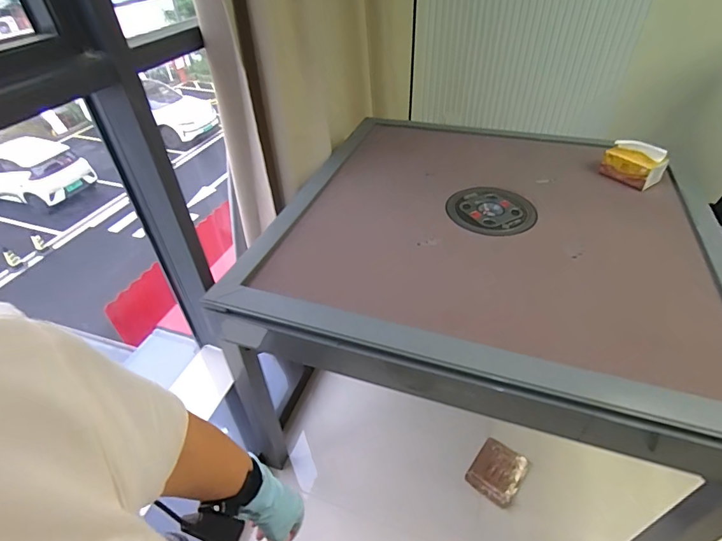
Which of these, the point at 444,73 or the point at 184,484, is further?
the point at 444,73

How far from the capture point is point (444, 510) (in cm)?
130.0

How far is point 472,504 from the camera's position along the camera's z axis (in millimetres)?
1288

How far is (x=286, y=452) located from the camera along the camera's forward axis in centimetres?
138.9

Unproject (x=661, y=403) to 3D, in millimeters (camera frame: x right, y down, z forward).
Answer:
(473, 210, 643)

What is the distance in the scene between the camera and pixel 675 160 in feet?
6.581

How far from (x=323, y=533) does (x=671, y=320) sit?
46.59 inches

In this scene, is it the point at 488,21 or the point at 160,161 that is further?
the point at 488,21

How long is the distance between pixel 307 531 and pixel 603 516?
2.921 ft

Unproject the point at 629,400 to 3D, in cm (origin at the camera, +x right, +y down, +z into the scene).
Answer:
(42.6, 20.7, 65.0)

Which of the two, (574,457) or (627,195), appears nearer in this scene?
(627,195)

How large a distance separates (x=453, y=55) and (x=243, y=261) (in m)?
1.968

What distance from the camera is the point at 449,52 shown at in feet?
7.453

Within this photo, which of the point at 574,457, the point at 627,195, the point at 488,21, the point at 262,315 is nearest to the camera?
the point at 262,315

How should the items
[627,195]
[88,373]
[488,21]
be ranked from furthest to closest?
[488,21] → [627,195] → [88,373]

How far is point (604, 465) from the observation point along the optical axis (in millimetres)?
1199

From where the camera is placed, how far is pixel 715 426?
613mm

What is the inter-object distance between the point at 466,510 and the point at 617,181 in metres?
1.095

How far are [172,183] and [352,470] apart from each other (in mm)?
1172

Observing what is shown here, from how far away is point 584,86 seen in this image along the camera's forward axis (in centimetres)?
235.3

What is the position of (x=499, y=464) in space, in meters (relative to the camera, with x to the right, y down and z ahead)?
(0.453, 0.634, 1.338)

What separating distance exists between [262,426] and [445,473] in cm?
64.2

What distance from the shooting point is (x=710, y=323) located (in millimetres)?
744
